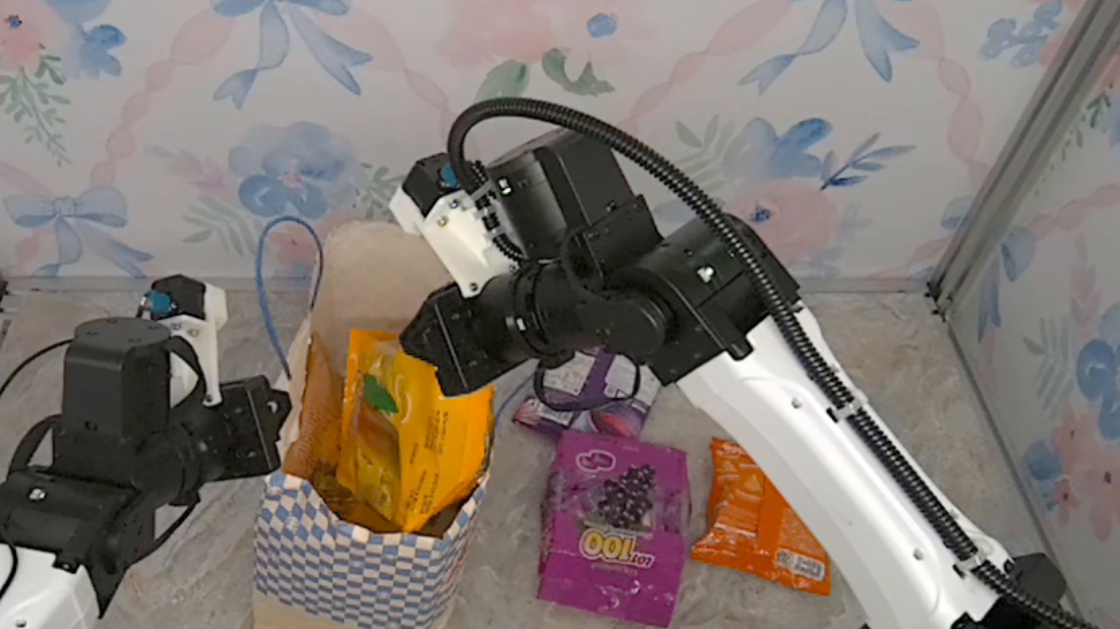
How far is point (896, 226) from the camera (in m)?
1.199
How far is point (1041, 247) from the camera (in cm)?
110.7
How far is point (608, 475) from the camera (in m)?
0.984
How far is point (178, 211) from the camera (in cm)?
119.0
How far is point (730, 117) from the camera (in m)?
1.099
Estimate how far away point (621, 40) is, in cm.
102.2
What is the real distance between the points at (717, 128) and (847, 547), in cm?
70.8
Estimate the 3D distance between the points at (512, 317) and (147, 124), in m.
0.647
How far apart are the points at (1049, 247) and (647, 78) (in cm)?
47.6
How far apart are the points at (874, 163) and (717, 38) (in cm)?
26.1
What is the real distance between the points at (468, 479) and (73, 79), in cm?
64.2
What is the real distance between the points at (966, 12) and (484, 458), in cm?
70.3
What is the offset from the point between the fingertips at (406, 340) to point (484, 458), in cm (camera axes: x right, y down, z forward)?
5.7, 8.7, 0.6
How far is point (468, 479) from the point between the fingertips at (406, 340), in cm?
11.1
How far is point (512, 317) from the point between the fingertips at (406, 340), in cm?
13.9
